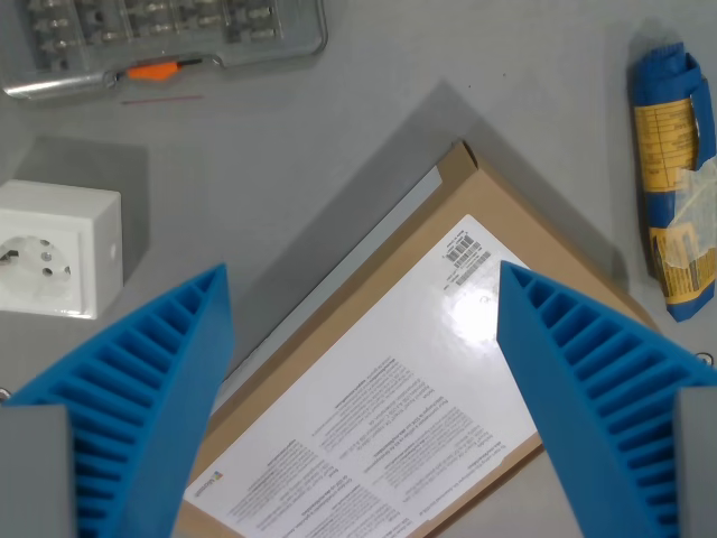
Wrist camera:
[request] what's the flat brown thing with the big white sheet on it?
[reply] it's a cardboard box with a printed label on it.
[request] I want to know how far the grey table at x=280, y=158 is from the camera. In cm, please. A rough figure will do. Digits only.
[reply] 39
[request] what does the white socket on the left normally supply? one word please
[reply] electricity
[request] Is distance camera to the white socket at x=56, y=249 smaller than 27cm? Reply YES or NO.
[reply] NO
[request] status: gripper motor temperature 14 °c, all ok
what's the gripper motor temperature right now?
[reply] 14 °c
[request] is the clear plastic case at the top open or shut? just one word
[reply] shut
